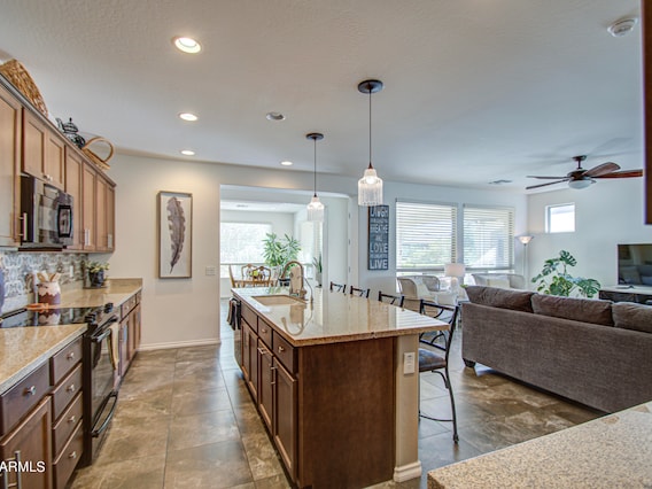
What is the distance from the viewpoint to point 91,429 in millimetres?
2167

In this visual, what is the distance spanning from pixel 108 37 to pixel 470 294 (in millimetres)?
3913

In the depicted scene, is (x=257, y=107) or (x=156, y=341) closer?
(x=257, y=107)

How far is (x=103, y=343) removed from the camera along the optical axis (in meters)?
2.36

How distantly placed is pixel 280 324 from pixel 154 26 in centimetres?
184

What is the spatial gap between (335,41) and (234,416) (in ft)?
9.32

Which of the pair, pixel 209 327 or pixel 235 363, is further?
pixel 209 327

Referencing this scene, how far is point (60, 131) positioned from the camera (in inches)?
104

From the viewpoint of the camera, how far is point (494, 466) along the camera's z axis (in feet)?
2.39

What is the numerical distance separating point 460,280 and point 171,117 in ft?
18.8

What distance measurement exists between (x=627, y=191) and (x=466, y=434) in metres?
5.64

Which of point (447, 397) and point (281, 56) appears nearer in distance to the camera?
point (281, 56)

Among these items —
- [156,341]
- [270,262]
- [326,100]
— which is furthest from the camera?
[270,262]

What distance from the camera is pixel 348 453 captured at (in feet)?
6.17

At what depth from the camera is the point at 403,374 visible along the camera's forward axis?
6.55ft

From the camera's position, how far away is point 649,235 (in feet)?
18.0

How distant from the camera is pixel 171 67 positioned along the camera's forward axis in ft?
7.80

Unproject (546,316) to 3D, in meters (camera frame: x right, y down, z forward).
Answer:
(2.00, 0.65, 3.11)

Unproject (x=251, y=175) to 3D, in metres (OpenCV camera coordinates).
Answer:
(-1.09, -1.03, 5.15)

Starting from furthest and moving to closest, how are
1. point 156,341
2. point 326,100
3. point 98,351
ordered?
point 156,341
point 326,100
point 98,351

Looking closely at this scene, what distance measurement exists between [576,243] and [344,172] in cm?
470

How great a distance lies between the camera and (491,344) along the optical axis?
3.61 meters

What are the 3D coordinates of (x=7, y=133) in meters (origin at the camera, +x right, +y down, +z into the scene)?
(-1.71, -0.60, 1.89)
